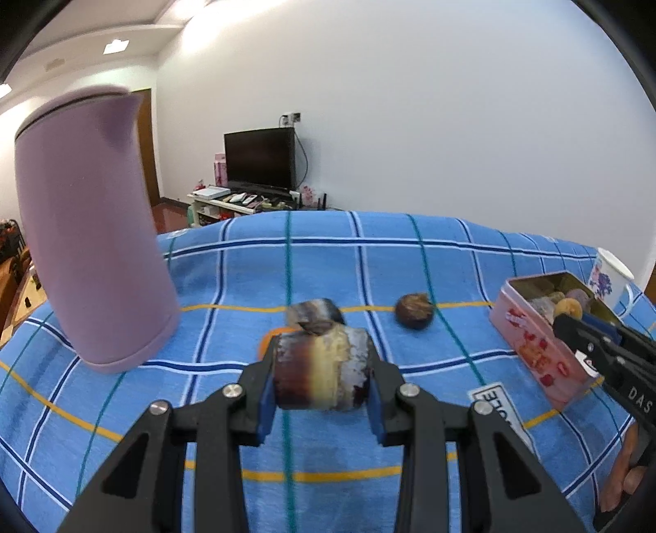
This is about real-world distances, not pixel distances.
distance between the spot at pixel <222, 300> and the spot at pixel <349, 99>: 149 centimeters
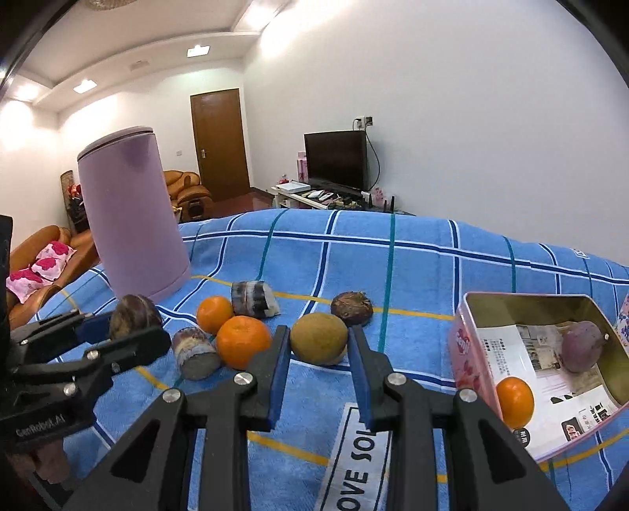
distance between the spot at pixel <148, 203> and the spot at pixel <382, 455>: 34 centimeters
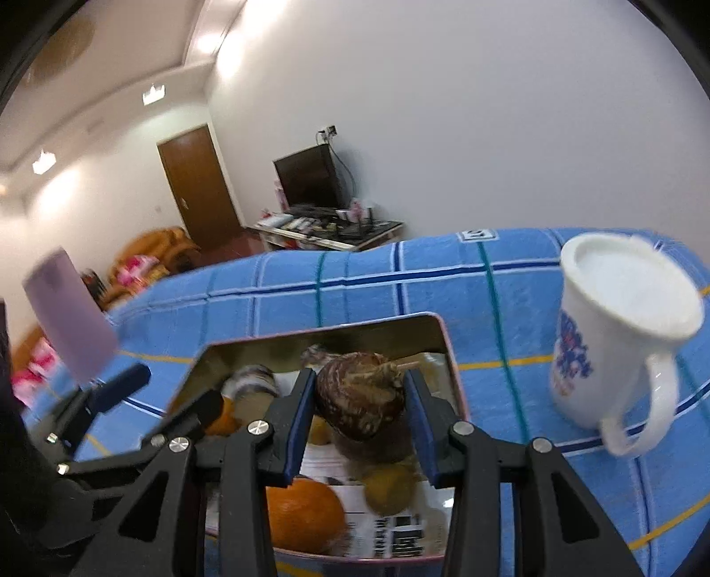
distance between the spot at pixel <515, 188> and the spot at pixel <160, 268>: 360 centimeters
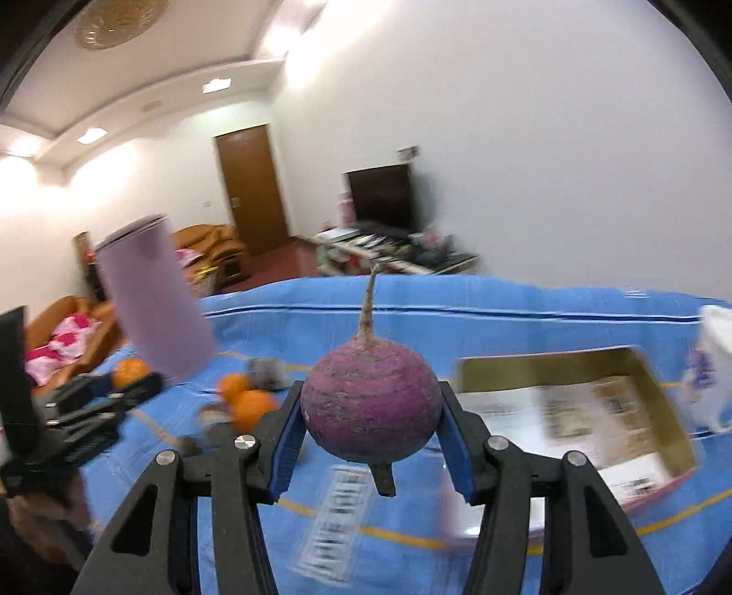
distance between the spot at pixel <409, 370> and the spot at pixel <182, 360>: 36 centimeters
